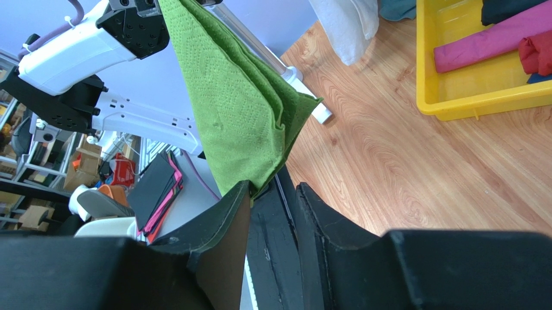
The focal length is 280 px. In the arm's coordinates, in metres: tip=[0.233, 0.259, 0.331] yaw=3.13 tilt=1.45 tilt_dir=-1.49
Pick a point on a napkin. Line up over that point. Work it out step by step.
Napkin: pixel (239, 110)
Going straight down, the gripper lands at: (423, 263)
Error right in the image ≈ 0.002 m
Error up in the image ≈ 0.032 m
Image right, in the arm's axes = (cos(yaw), sin(yaw)) = (cos(3.13), sin(3.13)) = (-1.000, 0.012)
Image up, in the arm's axes = (-sin(yaw), cos(yaw)) = (-0.012, -1.000)
Move = error right * image right + error up * image up = 0.002 * (-1.000, 0.012) + 0.032 * (-0.012, -1.000) = (-0.002, -0.032) m
Target = tip + move = (0.233, 0.259) + (-0.002, -0.032) = (0.231, 0.227) m
Distance to move = sqrt((-0.002)^2 + (-0.032)^2) = 0.032 m
Lined up to begin with (within 0.02 m)? 0.032 >= 0.02, so no
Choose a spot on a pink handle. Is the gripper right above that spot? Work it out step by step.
Pink handle: pixel (492, 39)
Going straight down, the gripper lands at: (423, 263)
Error right in the image ≈ 0.168 m
Error up in the image ≈ 0.267 m
Image right, in the arm's axes = (cos(yaw), sin(yaw)) = (cos(3.13), sin(3.13)) = (-1.000, 0.012)
Image up, in the arm's axes = (-sin(yaw), cos(yaw)) = (-0.012, -1.000)
Move = error right * image right + error up * image up = 0.168 * (-1.000, 0.012) + 0.267 * (-0.012, -1.000) = (-0.171, -0.265) m
Target = tip + move = (0.233, 0.259) + (-0.171, -0.265) = (0.062, -0.006) m
Distance to move = sqrt((-0.171)^2 + (-0.265)^2) = 0.315 m
Lined up (within 0.02 m)? 0.315 >= 0.02, so no
